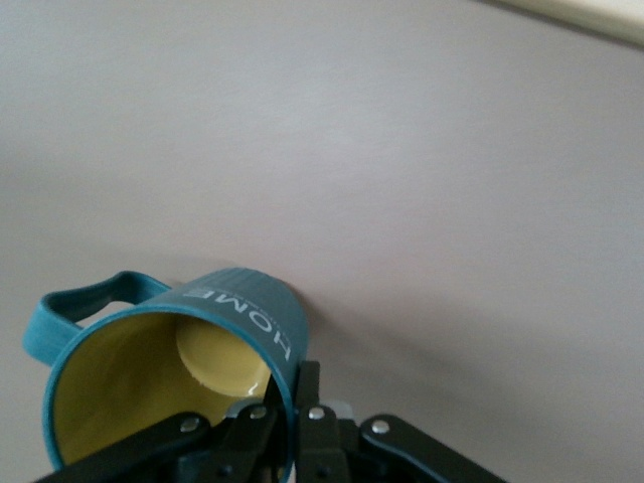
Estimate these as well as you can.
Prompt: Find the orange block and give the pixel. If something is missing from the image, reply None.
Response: None

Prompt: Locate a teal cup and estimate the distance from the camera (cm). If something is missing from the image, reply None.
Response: (190, 346), 20.8 centimetres

